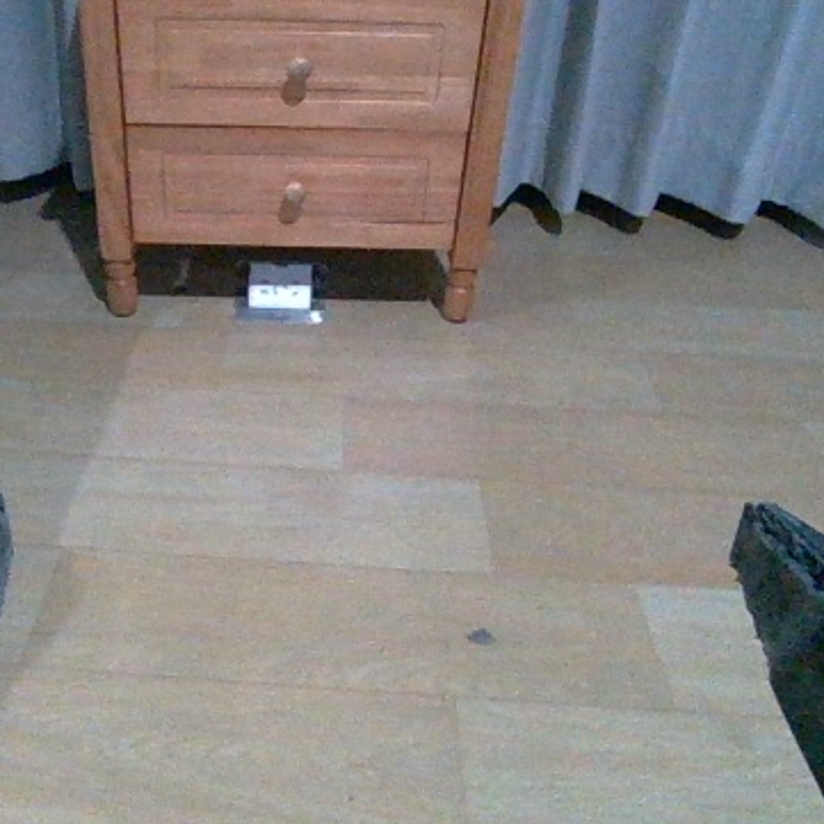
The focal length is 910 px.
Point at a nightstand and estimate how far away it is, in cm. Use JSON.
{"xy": [300, 33], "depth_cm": 91.4}
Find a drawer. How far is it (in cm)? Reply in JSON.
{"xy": [213, 55], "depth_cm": 92.9}
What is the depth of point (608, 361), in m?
1.086
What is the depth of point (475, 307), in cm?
118.8
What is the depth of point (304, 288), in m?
1.152
